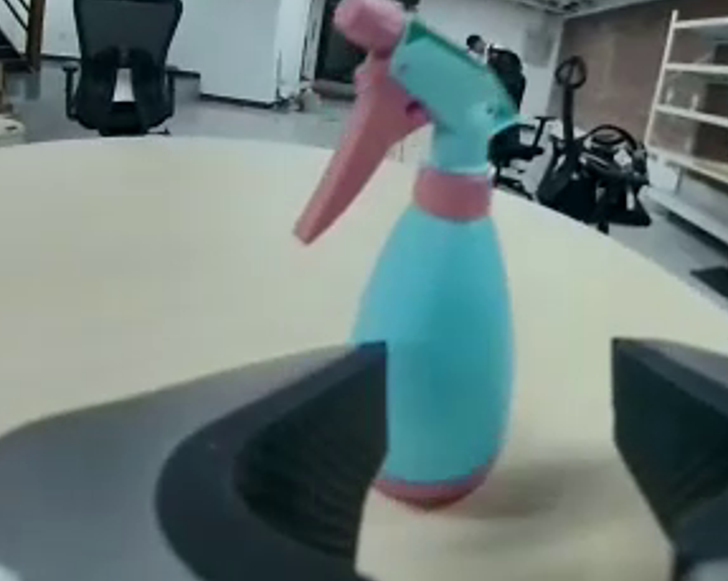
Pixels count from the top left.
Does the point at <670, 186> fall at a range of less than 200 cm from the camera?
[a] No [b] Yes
a
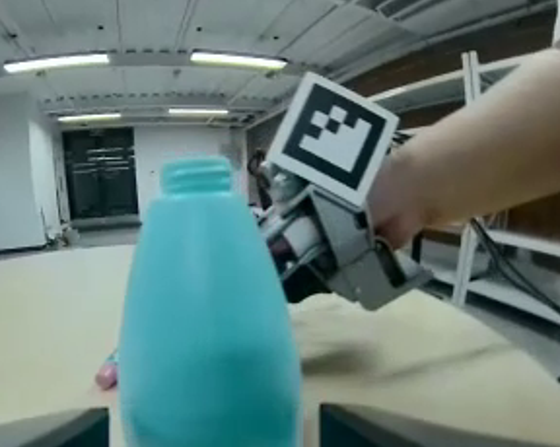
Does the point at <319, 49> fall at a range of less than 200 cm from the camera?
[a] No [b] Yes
a
